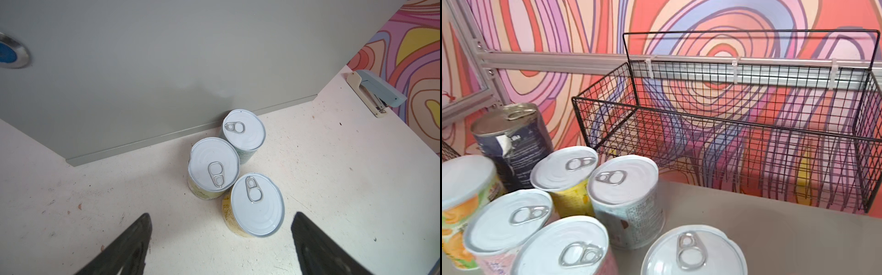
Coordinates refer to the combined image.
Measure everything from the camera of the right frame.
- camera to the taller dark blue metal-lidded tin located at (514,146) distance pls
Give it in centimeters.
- 32.1 cm
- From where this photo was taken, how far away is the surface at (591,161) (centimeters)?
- 32.2 cm
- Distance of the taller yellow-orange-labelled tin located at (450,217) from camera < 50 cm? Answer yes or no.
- yes
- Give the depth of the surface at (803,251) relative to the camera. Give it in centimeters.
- 25.3 cm
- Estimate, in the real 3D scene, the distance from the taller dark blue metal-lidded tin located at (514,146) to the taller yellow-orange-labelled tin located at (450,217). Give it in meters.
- 0.088 m
